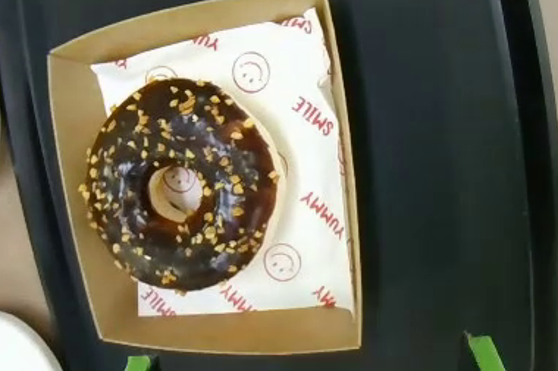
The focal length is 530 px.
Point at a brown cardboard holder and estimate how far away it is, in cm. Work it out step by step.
Location: (306, 330)
Edge pixels: (186, 6), (229, 352)
Size in the image = sqrt((229 - 186)**2 + (352 - 6)**2) = 349 px
Actual size ~ 15.6 cm
Depth = focal length * actual size / size in the image = 530 * 15.6 / 349 = 23.7 cm
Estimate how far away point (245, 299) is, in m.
0.256
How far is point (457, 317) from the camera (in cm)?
23.5
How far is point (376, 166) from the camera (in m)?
0.232
